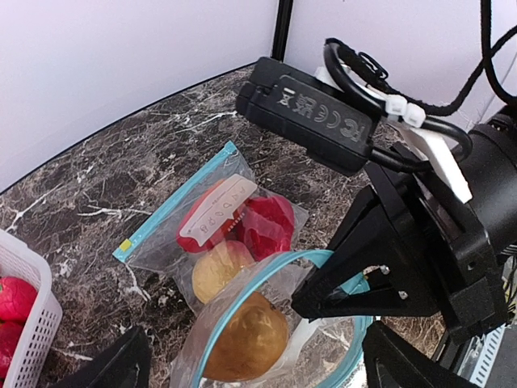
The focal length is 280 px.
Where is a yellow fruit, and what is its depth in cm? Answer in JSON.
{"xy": [218, 267], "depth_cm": 28.2}
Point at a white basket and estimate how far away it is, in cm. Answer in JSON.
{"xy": [22, 263], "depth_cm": 24.2}
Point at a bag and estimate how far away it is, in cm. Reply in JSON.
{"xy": [321, 355], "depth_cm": 29.6}
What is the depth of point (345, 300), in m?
0.140
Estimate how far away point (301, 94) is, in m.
0.087
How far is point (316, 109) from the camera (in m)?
0.088
